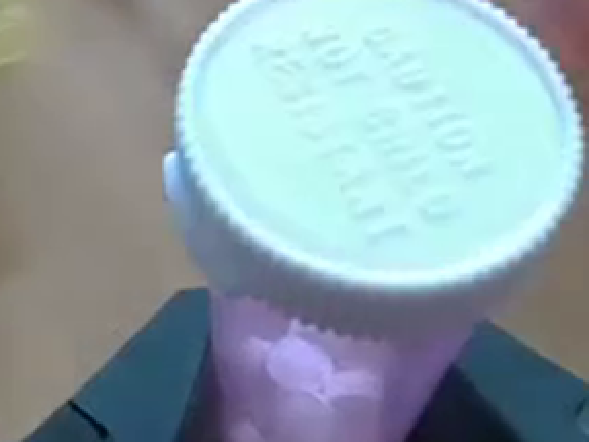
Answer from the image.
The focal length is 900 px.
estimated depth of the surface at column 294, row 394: 81 mm
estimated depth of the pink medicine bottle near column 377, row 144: 58 mm
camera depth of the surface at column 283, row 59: 62 mm
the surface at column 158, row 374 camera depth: 80 mm
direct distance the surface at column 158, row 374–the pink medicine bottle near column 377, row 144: 33 mm
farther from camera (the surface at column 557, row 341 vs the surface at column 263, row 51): the surface at column 557, row 341
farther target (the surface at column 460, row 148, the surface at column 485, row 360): the surface at column 485, row 360
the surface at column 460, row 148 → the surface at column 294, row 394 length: 32 mm
